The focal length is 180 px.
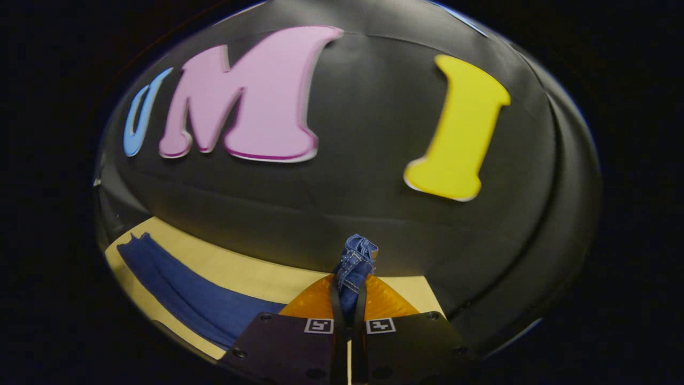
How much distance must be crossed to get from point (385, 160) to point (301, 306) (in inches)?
7.77

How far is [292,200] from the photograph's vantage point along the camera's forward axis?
0.809 ft

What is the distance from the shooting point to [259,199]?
0.247m

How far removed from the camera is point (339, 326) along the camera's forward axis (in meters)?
0.061

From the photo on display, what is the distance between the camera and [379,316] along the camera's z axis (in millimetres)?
69

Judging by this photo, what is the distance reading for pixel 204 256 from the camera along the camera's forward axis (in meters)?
0.301

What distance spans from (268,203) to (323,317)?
21.9 centimetres

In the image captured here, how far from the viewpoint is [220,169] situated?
213 millimetres

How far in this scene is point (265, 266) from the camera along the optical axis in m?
0.341

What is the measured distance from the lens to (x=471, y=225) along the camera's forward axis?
28.2 centimetres

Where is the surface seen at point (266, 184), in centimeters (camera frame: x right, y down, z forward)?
(-11.1, -2.1, 23.0)

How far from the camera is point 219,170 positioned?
0.704 feet

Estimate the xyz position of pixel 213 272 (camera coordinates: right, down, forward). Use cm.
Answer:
(-29.2, 19.3, 26.6)

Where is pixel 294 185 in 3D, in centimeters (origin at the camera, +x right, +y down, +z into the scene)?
(-6.7, -1.8, 23.1)
